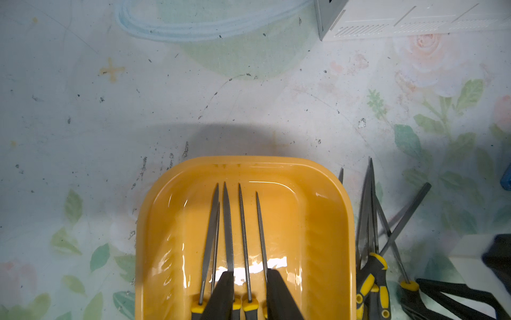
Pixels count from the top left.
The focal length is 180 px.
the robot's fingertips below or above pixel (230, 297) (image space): above
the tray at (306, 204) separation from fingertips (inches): 5
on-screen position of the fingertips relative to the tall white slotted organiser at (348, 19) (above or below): below
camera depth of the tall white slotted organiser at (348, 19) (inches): 7
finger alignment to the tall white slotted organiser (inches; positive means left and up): [-4, 5]
